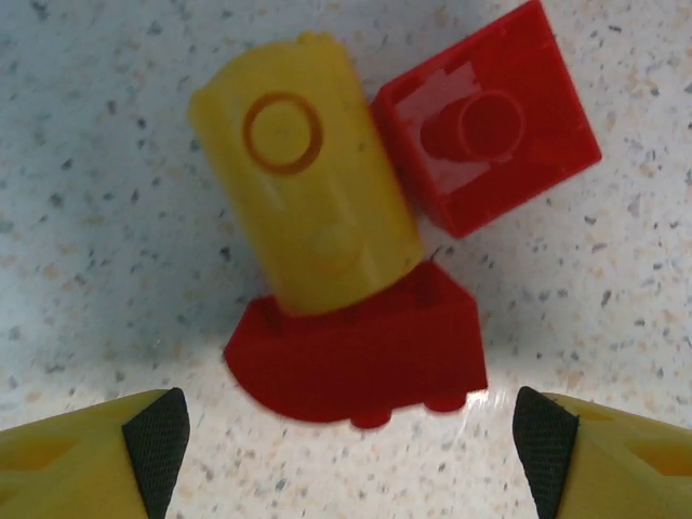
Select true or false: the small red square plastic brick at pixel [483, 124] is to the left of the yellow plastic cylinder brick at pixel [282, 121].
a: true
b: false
b
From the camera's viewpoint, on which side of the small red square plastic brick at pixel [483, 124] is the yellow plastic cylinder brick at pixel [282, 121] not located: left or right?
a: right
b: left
a
